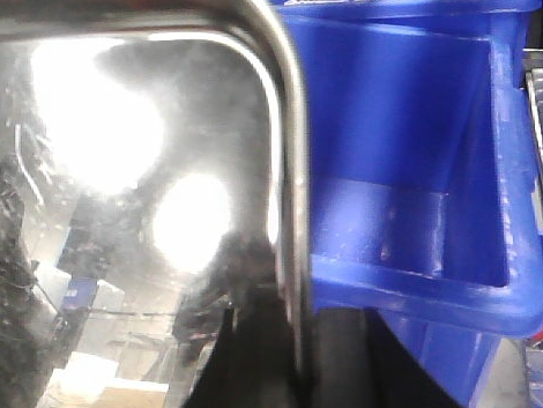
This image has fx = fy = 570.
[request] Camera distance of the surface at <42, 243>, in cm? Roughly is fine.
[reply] 17cm
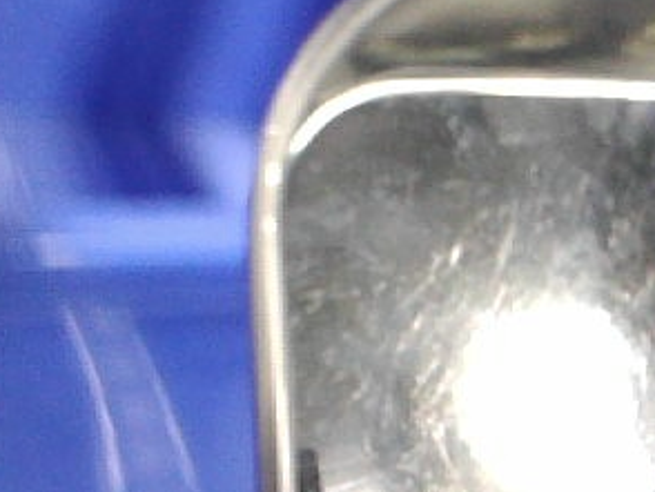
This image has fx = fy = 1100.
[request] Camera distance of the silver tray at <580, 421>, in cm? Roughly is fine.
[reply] 16cm
